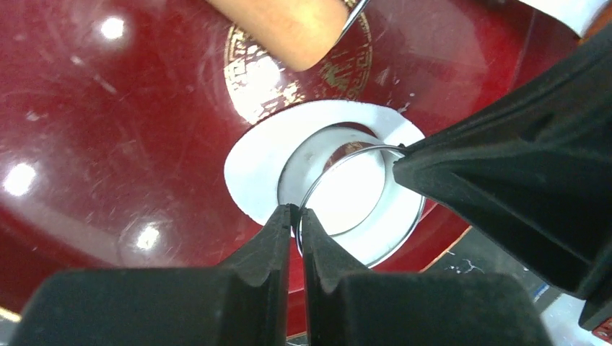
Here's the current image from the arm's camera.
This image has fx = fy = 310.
Which object has the greater depth, the spot at pixel [133, 103] or the spot at pixel [386, 14]?

spot at pixel [386, 14]

Which object has the greater depth, the spot at pixel [146, 117] or the spot at pixel [565, 269]?

spot at pixel [146, 117]

Which object has the greater depth, the spot at pixel [593, 37] or the spot at pixel [64, 72]?

spot at pixel [64, 72]

is the camera less than 5.2cm away from the spot at pixel [266, 14]
Reply YES or NO.

NO.

distance the spot at pixel [64, 72] and the spot at pixel [133, 103]
In centimetres, please.

2.3

